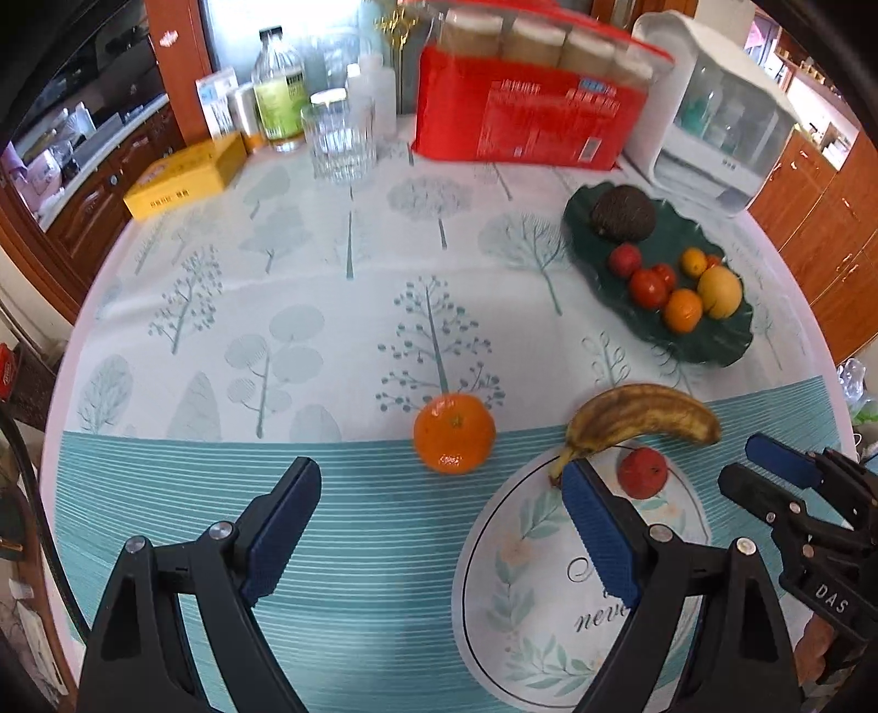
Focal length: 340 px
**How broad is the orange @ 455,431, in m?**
0.045 metres

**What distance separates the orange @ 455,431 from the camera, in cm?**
17.6 centimetres

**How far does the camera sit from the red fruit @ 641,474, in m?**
0.176 metres

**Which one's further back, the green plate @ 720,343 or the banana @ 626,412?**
the green plate

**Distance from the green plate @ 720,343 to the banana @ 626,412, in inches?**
6.8 inches

